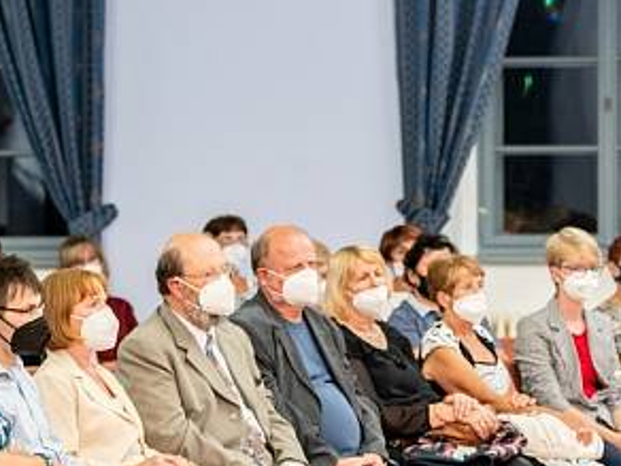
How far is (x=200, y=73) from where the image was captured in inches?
446

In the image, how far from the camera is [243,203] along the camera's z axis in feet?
37.0

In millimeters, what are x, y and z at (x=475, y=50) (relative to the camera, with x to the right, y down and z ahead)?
(782, -867, 11048)

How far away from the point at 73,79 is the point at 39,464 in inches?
236

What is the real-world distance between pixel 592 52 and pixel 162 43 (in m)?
2.12

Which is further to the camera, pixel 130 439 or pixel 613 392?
pixel 613 392

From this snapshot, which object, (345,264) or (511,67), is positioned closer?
(345,264)

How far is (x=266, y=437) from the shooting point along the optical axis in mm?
6805

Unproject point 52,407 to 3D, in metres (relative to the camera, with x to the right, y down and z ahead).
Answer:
(-0.67, 0.45, 6.07)

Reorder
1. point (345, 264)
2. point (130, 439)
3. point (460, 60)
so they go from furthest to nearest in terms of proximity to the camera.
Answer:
point (460, 60), point (345, 264), point (130, 439)

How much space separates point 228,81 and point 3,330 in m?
5.60

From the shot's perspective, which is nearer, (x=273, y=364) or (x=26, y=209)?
(x=273, y=364)

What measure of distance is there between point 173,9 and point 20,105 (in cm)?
87

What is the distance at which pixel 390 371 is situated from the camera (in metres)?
7.50

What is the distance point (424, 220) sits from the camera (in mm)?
11022

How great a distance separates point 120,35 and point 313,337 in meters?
4.45

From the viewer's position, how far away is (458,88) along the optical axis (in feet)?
36.4

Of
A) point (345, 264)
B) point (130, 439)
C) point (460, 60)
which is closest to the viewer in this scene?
point (130, 439)

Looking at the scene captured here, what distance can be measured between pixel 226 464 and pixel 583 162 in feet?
17.5

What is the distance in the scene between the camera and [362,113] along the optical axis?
1124 cm

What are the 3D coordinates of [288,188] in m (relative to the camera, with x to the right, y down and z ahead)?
(-0.11, -0.21, 11.25)

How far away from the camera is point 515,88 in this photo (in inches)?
458

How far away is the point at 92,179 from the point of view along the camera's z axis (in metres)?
11.3
